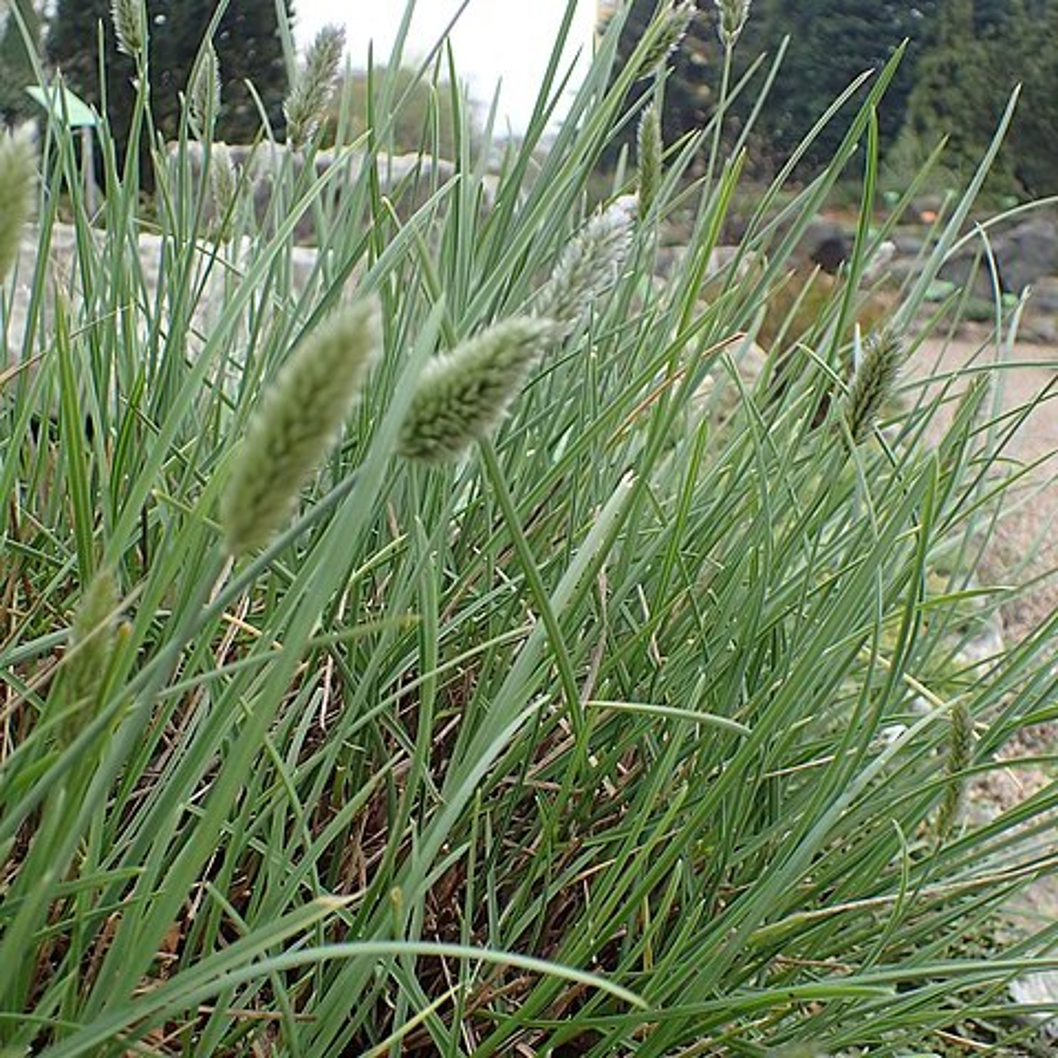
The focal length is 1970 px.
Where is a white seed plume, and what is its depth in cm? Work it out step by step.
Pixel: (314, 87)
Edges: (294, 146), (336, 27)
Apparent span = sqrt((336 - 294)^2 + (146 - 27)^2) = 126 px
Real span: about 3.8 cm
Distance from the camera = focal length * real span / apparent span = 1970 * 3.8 / 126 = 59.4 cm
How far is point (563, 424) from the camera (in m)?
0.711
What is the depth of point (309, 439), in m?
0.334
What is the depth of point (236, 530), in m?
0.341
